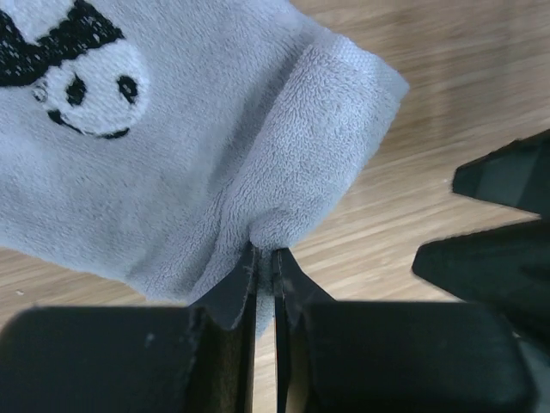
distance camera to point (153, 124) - 131 millimeters
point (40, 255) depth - 137 millimeters
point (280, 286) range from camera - 96 millimeters
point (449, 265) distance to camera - 113 millimeters
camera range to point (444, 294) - 223 millimeters
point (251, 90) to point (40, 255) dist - 109 millimeters
